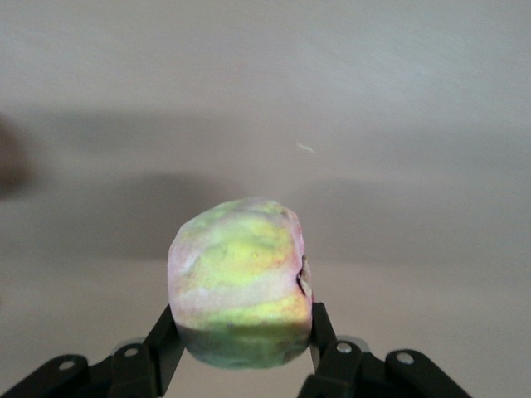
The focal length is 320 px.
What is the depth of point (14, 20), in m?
0.216
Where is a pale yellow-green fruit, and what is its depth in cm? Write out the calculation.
Pixel: (241, 281)
Endpoints: (236, 200), (243, 367)
Span in the image = √((243 − 236)² + (367 − 200)²) = 167 px
Physical span ≈ 6.5 cm
Distance = focal length × physical span ÷ span in the image = 320 × 6.5 ÷ 167 = 12.5 cm
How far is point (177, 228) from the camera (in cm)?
27.0
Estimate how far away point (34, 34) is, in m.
0.220
